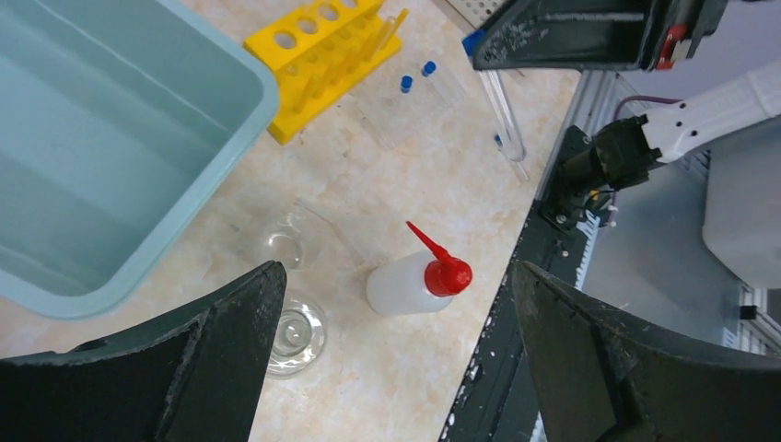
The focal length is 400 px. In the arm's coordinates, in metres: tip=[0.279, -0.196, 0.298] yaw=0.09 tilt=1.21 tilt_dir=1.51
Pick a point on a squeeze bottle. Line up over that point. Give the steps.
Squeeze bottle: pixel (413, 285)
Where the gripper would land: (292, 321)
Offset right in the image ≈ 0.094 m
Offset up in the image ≈ 0.028 m
Image right, in the arm's axes = (cos(yaw), sin(yaw)) = (cos(0.09), sin(0.09)) = (0.996, 0.090)
Image up, in the arm's axes = (-sin(yaw), cos(yaw)) = (-0.090, 0.996)
Move = offset right × image right + offset up × image up = 0.094 × (0.996, 0.090) + 0.028 × (-0.090, 0.996) = (0.091, 0.036) m
Goal = tip + move = (0.279, -0.196) + (0.091, 0.036) = (0.370, -0.160) m
Distance to move = √(0.091² + 0.036²) = 0.098 m
Already lined up (within 0.02 m)? 0.098 ≥ 0.02, so no
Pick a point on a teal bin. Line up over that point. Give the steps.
Teal bin: pixel (139, 100)
Where the gripper would land: (292, 321)
Offset right in the image ≈ -0.167 m
Offset up in the image ≈ 0.204 m
Image right, in the arm's axes = (cos(yaw), sin(yaw)) = (cos(0.09), sin(0.09)) = (0.996, 0.090)
Image up, in the arm's axes = (-sin(yaw), cos(yaw)) = (-0.090, 0.996)
Move = offset right × image right + offset up × image up = -0.167 × (0.996, 0.090) + 0.204 × (-0.090, 0.996) = (-0.185, 0.188) m
Goal = tip + move = (0.279, -0.196) + (-0.185, 0.188) = (0.094, -0.008) m
Distance to move = √((-0.185)² + 0.188²) = 0.264 m
Already lined up (within 0.02 m)? 0.264 ≥ 0.02, so no
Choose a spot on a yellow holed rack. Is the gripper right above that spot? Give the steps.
Yellow holed rack: pixel (316, 43)
Where the gripper would land: (292, 321)
Offset right in the image ≈ -0.010 m (measured in the arm's xy plane; from this camera angle, the point appears right of the landing spot)
Offset up in the image ≈ 0.263 m
Image right, in the arm's axes = (cos(yaw), sin(yaw)) = (cos(0.09), sin(0.09)) = (0.996, 0.090)
Image up, in the arm's axes = (-sin(yaw), cos(yaw)) = (-0.090, 0.996)
Move = offset right × image right + offset up × image up = -0.010 × (0.996, 0.090) + 0.263 × (-0.090, 0.996) = (-0.034, 0.261) m
Goal = tip + move = (0.279, -0.196) + (-0.034, 0.261) = (0.245, 0.065) m
Distance to move = √((-0.034)² + 0.261²) = 0.263 m
Lined up (within 0.02 m)? 0.263 ≥ 0.02, so no
